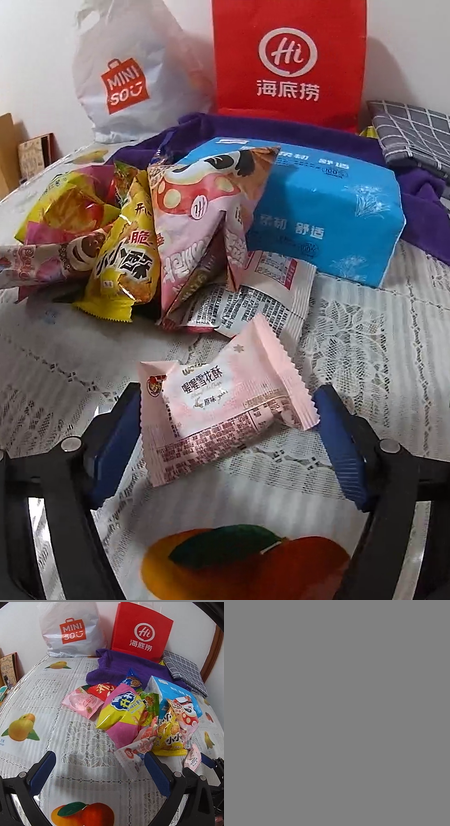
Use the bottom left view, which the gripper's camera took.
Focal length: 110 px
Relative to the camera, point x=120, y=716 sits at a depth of 5.6 inches.
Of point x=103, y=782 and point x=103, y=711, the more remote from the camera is point x=103, y=711.
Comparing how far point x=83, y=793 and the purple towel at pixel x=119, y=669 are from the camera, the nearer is point x=83, y=793.
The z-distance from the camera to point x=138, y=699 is 5.8 inches.
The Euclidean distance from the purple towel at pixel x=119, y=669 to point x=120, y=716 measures 9.8 inches.
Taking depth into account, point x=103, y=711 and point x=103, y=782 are 4.0 inches apart.
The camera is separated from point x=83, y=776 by 4.7 inches.
